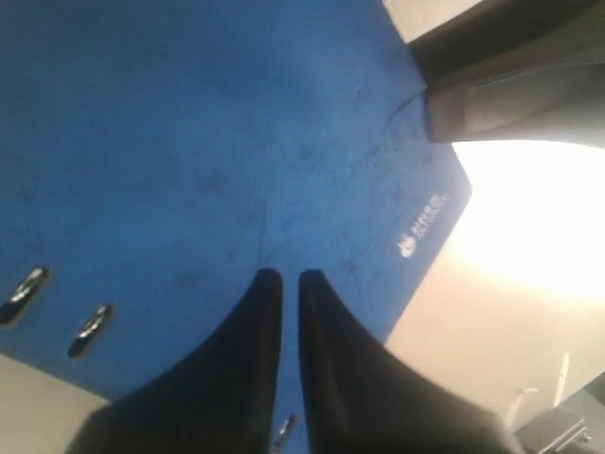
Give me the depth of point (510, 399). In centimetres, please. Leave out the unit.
38.2

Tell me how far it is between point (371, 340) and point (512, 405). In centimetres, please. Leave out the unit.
37.1

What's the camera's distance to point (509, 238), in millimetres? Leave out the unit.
323

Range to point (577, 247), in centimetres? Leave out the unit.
42.0

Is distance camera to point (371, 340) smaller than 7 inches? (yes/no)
yes

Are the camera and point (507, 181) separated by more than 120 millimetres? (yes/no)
yes

